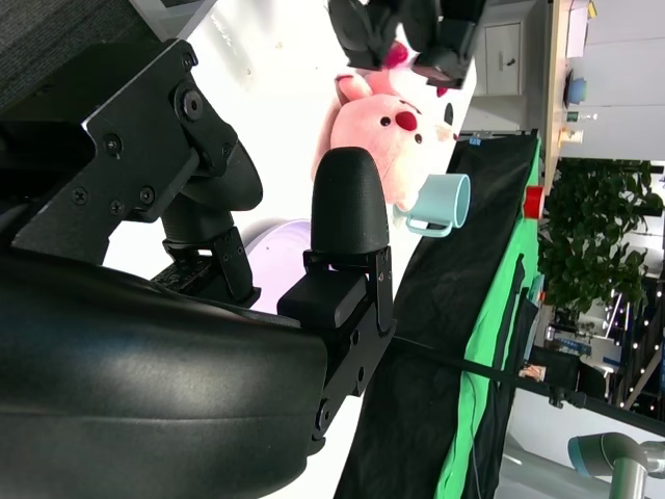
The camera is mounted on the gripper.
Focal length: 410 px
The photo places the pink doll at (391, 135) at a depth of 428 millimeters.
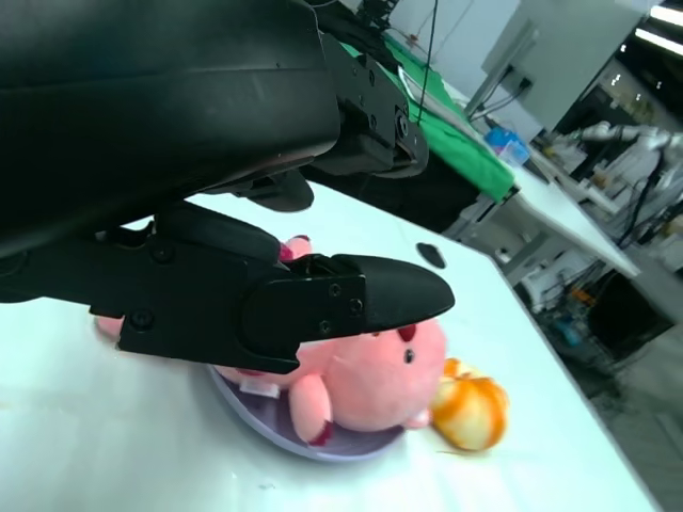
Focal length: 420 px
The photo places the point at (48, 331) at a depth of 271 millimeters.
